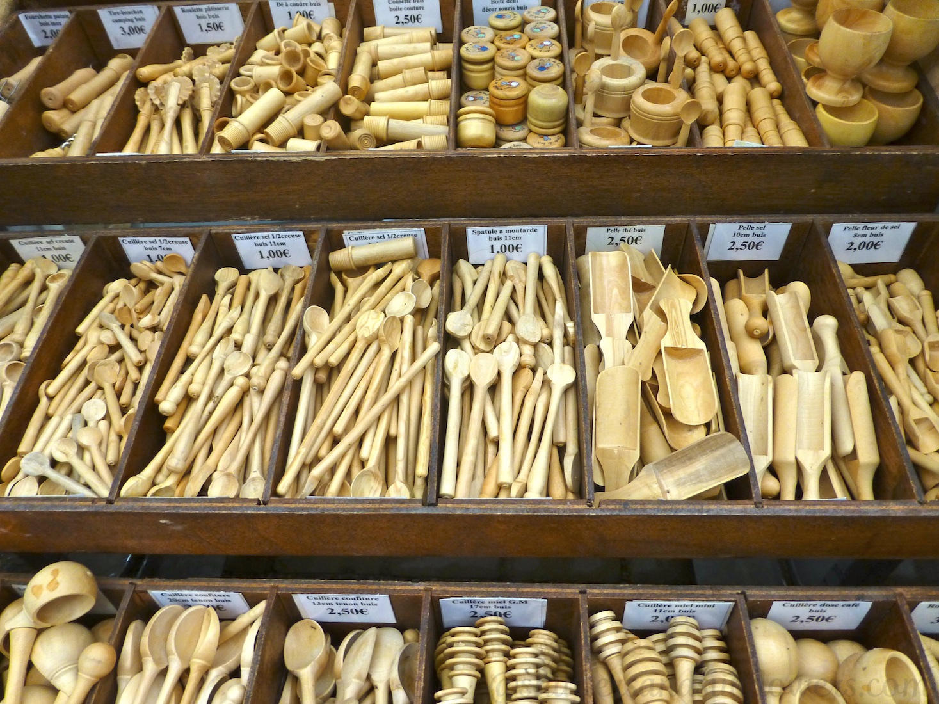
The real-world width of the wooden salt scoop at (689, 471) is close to 3.4 cm.
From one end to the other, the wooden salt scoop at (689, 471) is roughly 11.5 cm.
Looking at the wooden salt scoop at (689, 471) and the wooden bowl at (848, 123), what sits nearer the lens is the wooden salt scoop.
